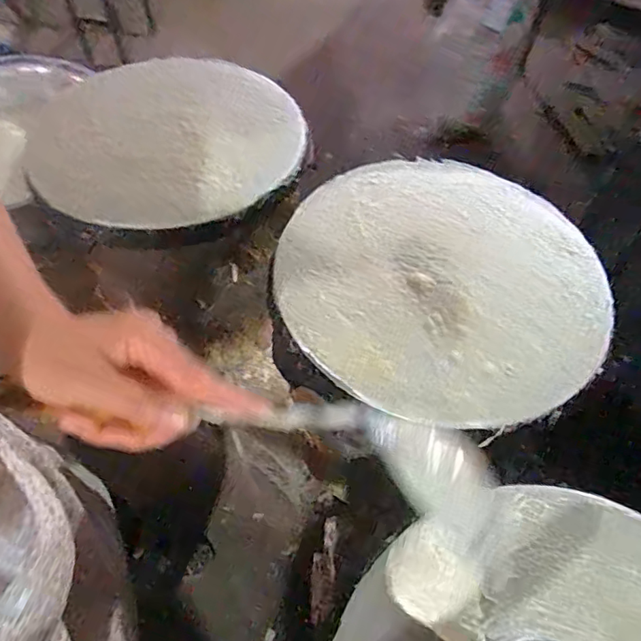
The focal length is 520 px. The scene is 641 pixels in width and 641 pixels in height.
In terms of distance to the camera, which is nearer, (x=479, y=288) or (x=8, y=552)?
(x=8, y=552)

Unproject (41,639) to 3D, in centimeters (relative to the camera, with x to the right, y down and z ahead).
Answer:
(-24.7, 28.4, 46.5)

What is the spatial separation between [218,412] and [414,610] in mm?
252

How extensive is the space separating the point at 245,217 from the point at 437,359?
35.2 cm

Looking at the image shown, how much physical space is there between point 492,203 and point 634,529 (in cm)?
40.3

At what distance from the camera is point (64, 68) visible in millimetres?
1140

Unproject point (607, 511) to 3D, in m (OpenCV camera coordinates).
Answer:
(0.258, 0.172, 0.470)

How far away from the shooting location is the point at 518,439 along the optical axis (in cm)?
50.8

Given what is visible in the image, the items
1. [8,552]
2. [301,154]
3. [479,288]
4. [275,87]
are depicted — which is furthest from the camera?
[275,87]

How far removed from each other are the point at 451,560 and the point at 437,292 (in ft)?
0.917

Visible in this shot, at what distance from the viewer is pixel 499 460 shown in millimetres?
496

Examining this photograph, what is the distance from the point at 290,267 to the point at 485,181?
0.300 meters

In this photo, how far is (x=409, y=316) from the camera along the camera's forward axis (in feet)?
1.873

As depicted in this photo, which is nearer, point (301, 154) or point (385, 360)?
point (385, 360)

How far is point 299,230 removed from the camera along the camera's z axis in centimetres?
64.8

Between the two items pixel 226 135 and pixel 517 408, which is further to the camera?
pixel 226 135

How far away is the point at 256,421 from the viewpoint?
0.290 m

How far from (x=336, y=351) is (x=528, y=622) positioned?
28.7 cm

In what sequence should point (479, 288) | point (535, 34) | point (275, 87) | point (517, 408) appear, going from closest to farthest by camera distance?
1. point (517, 408)
2. point (479, 288)
3. point (275, 87)
4. point (535, 34)

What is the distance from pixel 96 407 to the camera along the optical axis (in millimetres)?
300

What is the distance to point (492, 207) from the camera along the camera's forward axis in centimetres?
67.5

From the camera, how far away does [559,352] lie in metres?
0.553

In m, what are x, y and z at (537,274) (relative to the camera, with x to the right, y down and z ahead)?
(0.251, -0.053, 0.606)
